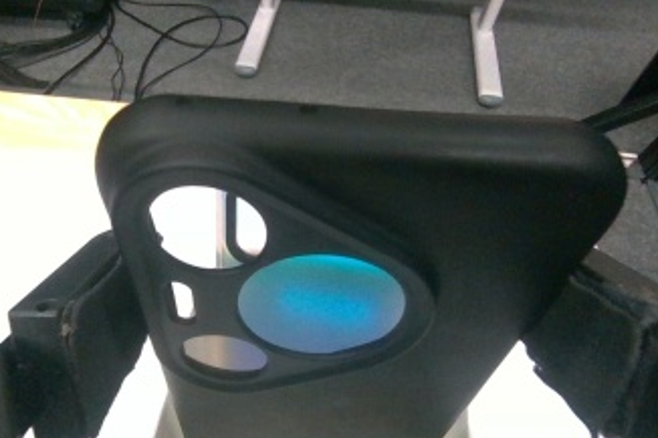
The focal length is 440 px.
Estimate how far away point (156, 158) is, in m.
0.060
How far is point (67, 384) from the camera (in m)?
0.069
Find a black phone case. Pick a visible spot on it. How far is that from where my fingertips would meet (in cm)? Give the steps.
Where the fingertips would meet: pixel (318, 249), depth ~ 11.2 cm
Black phone case: pixel (362, 315), depth ~ 7.7 cm
Ahead = object depth - fingertip depth = 7.7 - 11.2 = -3.5 cm
Right of the fingertips ~ 0.5 cm
Down from the fingertips ~ 1.0 cm
Total distance = sqrt(ahead**2 + right**2 + down**2) = sqrt((-3.5)**2 + 0.5**2 + 1.0**2) = 3.7 cm
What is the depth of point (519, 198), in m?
0.062
